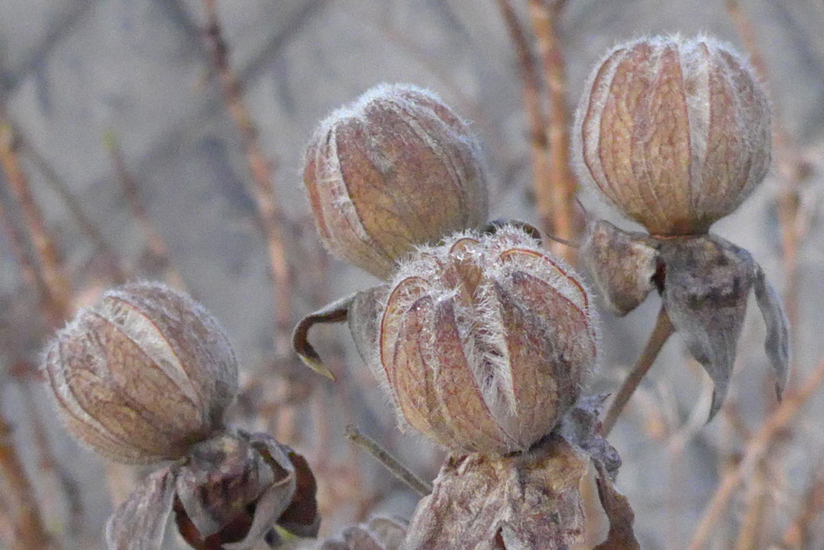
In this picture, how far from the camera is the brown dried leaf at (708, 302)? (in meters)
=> 0.147 m
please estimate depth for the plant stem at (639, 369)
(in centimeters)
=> 15.0 cm
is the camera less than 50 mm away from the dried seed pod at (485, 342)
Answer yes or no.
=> no
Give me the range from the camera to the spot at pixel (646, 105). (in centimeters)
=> 14.8 cm
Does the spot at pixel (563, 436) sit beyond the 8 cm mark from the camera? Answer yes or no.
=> yes
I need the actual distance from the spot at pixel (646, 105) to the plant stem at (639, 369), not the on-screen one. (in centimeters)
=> 3.1 cm
